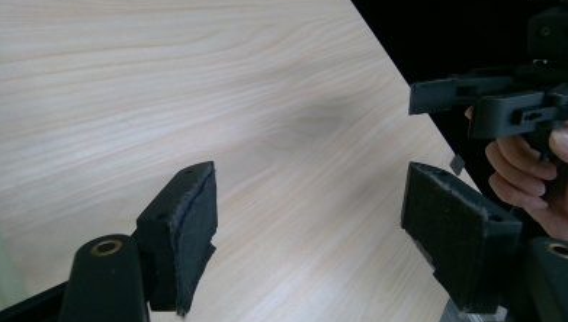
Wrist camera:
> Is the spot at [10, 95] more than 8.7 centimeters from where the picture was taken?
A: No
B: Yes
B
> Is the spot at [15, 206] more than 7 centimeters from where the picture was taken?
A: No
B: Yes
B
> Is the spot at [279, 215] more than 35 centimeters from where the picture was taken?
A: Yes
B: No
B
